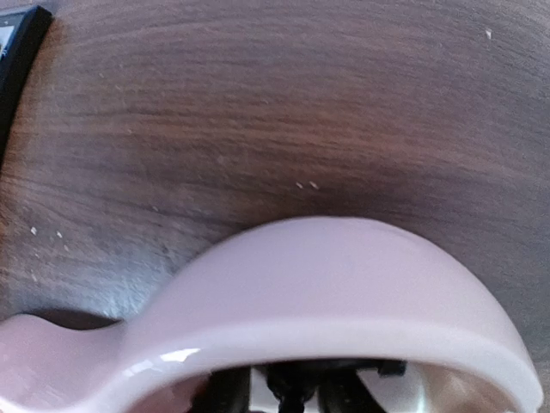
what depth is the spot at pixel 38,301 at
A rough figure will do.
~11 cm.
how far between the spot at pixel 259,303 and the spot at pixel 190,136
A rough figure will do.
~7 cm.
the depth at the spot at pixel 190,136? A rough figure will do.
~10 cm.
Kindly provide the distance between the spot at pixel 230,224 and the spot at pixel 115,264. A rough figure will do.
~5 cm.
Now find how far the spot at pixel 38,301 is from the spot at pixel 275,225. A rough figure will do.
~13 cm.
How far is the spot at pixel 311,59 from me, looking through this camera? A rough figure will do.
~9 cm.
